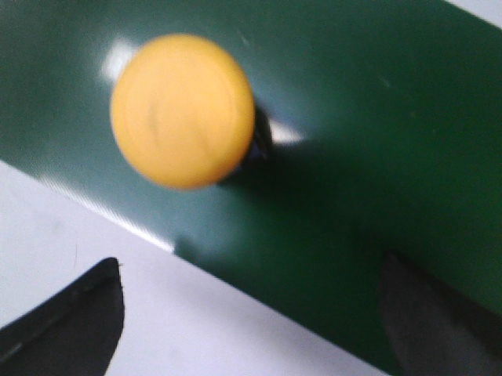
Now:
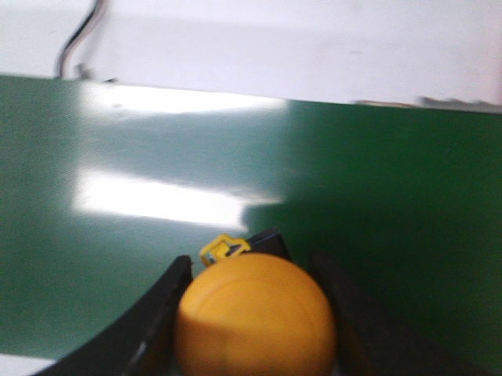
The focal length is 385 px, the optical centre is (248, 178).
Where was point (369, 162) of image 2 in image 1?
out of view
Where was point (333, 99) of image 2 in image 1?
out of view
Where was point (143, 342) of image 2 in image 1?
on the gripper
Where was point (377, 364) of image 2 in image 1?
on the gripper
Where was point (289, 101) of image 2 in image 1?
out of view
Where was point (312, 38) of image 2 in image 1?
out of view
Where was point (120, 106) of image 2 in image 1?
out of view
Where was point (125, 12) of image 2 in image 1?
out of view
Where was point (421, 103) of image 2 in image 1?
out of view
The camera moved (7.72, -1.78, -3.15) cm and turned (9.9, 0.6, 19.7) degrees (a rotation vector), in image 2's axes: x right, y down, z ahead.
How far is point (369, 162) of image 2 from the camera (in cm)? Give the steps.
Match in image 1: out of view, so can't triangulate
Estimated depth ≈ 20.0 cm
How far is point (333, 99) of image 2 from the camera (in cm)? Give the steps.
Match in image 1: out of view, so can't triangulate
Estimated depth ≈ 27.4 cm
